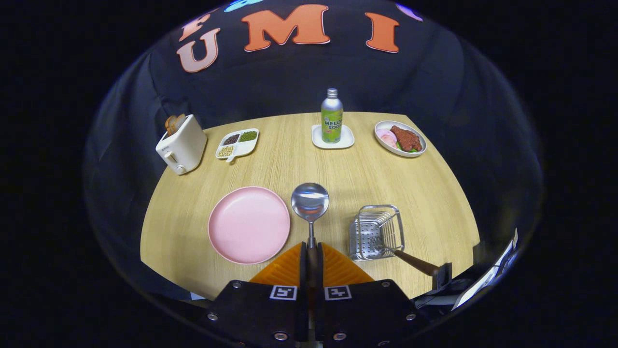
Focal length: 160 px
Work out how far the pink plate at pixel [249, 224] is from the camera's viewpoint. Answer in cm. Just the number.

32.5

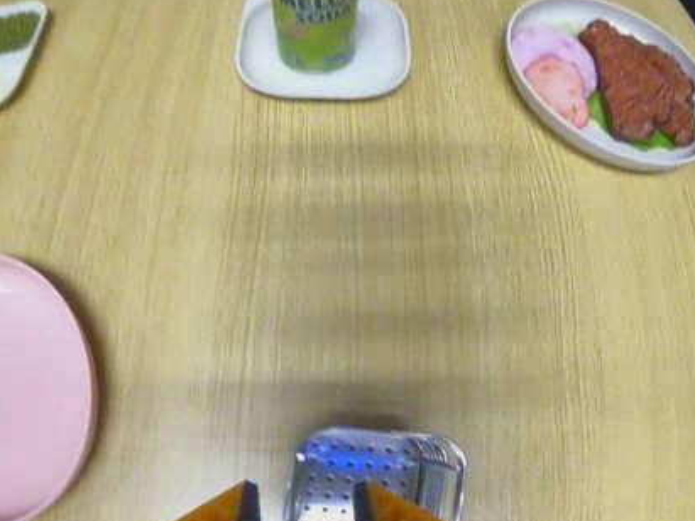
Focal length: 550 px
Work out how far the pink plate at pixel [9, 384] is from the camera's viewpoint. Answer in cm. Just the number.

30.6

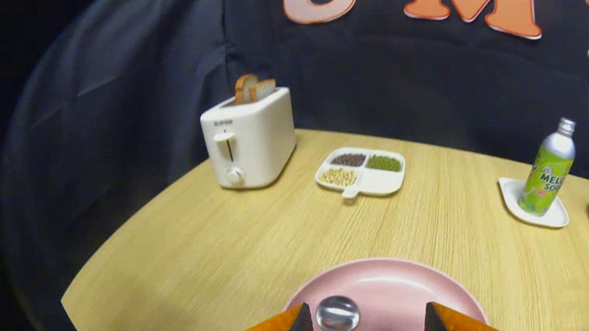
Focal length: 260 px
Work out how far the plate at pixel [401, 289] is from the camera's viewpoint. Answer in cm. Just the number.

22.4

